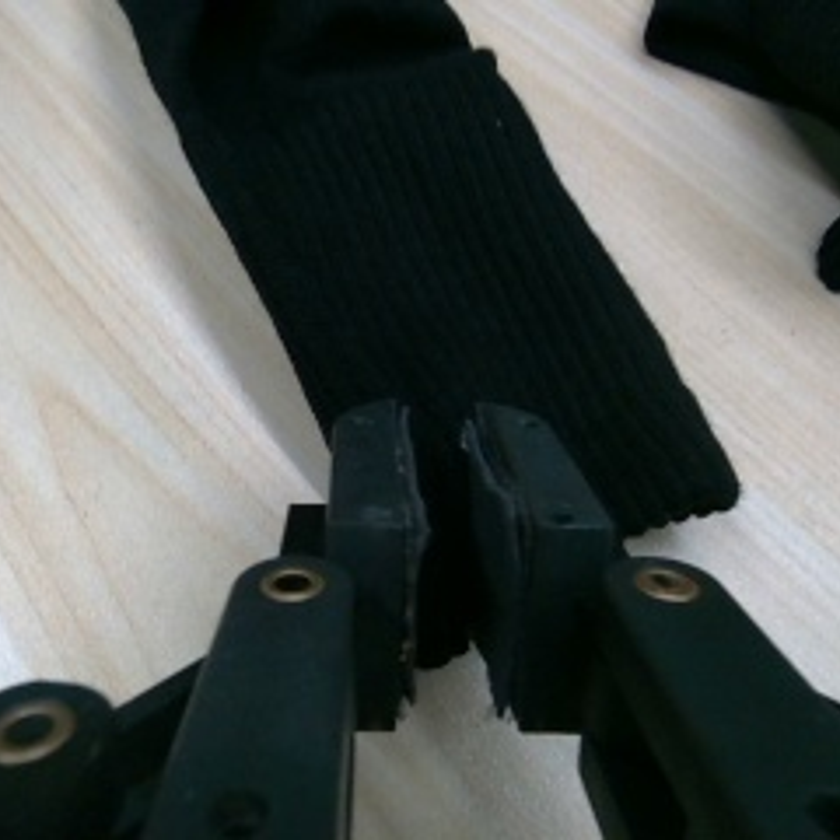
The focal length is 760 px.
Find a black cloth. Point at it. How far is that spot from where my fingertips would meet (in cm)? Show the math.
Where the fingertips would meet: pixel (429, 463), depth ≈ 11.2 cm
Black cloth: pixel (449, 302), depth ≈ 11.7 cm
Ahead = object depth - fingertip depth = 11.7 - 11.2 = 0.5 cm
Right of the fingertips ≈ 0.3 cm
Down from the fingertips ≈ -2.4 cm
Total distance = √(ahead² + right² + down²) = √(0.5² + 0.3² + (-2.4)²) = 2.5 cm
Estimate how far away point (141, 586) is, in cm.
11.1
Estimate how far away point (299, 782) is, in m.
0.049
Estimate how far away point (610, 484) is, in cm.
9.9
